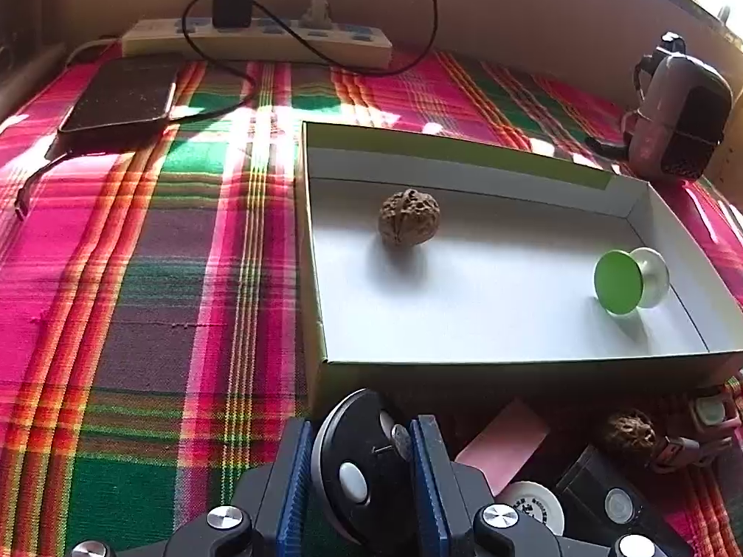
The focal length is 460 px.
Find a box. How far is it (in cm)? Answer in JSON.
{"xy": [491, 310], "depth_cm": 20.0}
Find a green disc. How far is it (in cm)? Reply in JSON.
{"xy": [618, 277], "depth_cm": 20.8}
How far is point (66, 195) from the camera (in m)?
0.204
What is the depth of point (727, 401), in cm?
16.9
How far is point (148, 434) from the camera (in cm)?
13.8
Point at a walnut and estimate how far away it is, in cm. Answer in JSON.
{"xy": [409, 217], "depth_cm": 20.0}
